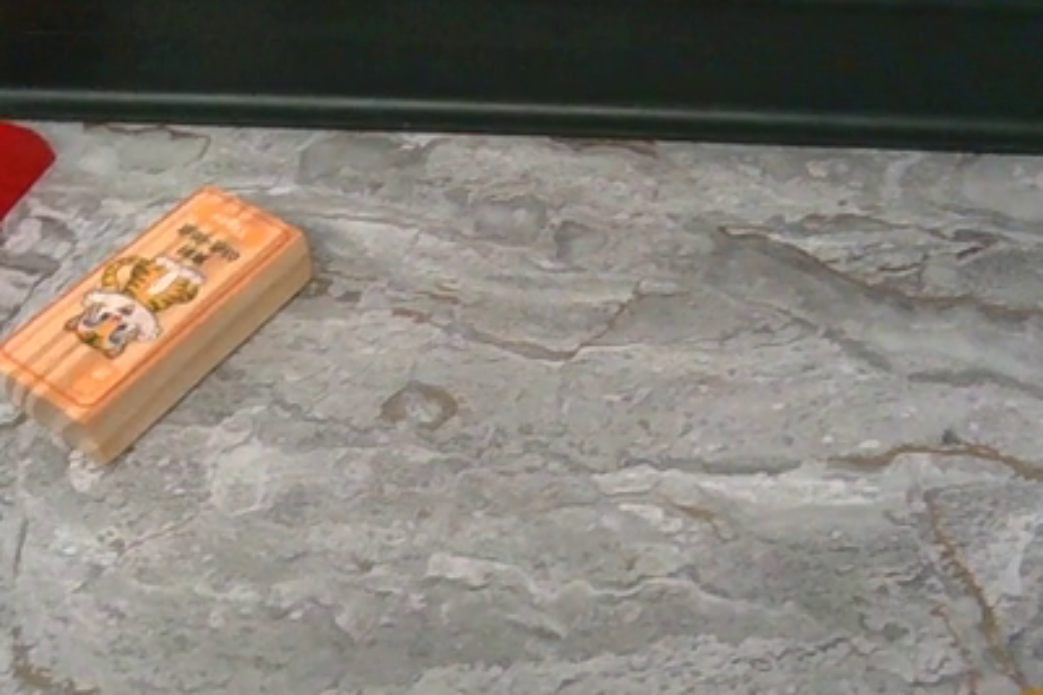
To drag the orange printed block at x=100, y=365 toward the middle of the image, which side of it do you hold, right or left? right
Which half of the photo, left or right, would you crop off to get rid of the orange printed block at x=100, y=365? left
